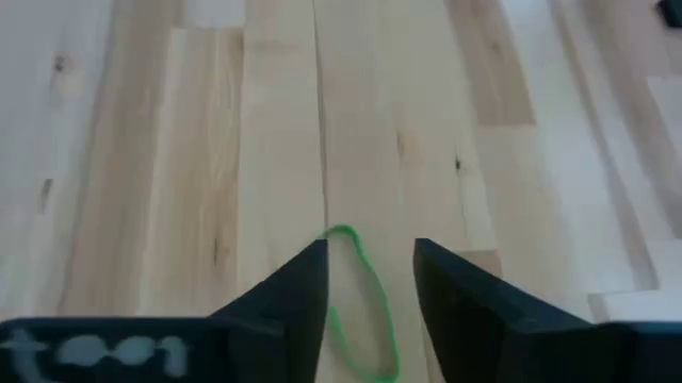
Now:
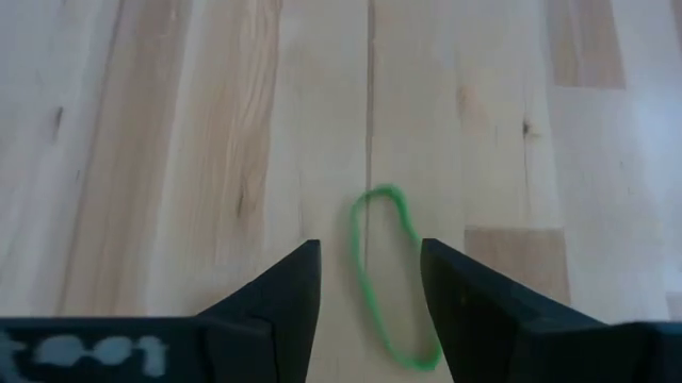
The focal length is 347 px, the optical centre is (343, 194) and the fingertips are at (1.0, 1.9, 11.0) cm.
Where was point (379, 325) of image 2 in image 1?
[345, 349]
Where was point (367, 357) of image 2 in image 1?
[335, 378]
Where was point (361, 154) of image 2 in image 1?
[319, 199]
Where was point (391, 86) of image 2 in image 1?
[341, 138]
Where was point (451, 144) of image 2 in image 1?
[395, 184]
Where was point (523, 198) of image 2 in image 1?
[461, 225]
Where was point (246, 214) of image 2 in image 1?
[222, 260]
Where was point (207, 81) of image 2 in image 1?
[180, 148]
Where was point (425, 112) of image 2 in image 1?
[371, 158]
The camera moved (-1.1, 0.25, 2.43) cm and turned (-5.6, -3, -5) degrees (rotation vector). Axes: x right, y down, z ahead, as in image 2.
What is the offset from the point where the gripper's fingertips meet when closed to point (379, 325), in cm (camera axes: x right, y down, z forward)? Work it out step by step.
Match in image 1: (345, 349)
Lens distortion: small
With the camera's turn undone = (345, 349) rotated by (5.6, 3, 5) degrees = (351, 310)
Disparity in x = 351 - 379 = -28 px
Pixels from centre = 351 - 343 = 8 px
Depth = (focal length × move right - pixels from centre × move ahead) / disparity = (347 × (-1.1) - 8 × 2.43) / (-28) = (-381.7 - 19.44) / (-28) = -401.14 / (-28) = 14.3 cm
Right of the camera = (x - centre x) × depth / focal length = (379 - 343) × 14.3 / 347 = 1.5 cm
Down from the camera = (y - centre y) × depth / focal length = (325 - 194) × 14.3 / 347 = 5.4 cm
From the fingertips = (right, down, depth) - fingertips = (1.5, 5.4, 14.3) - (1.0, 1.9, 11.0) = (0.5, 3.5, 3.3) cm
Between the fingers? no
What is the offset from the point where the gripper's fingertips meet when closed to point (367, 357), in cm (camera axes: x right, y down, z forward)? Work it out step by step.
Match in image 1: (335, 378)
Lens distortion: small
With the camera's turn undone = (335, 378) rotated by (5.6, 3, 5) degrees = (339, 336)
Disparity in x = 339 - 367 = -28 px
Pixels from centre = 339 - 343 = -4 px
Depth = (focal length × move right - pixels from centre × move ahead) / disparity = (347 × (-1.1) - (-4) × 2.43) / (-28) = (-381.7 - (-9.72)) / (-28) = -371.98 / (-28) = 13.3 cm
Right of the camera = (x - centre x) × depth / focal length = (367 - 343) × 13.3 / 347 = 0.9 cm
Down from the camera = (y - centre y) × depth / focal length = (357 - 194) × 13.3 / 347 = 6.2 cm
From the fingertips = (right, down, depth) - fingertips = (0.9, 6.2, 13.3) - (1.0, 1.9, 11.0) = (-0.1, 4.3, 2.3) cm
Between the fingers? no
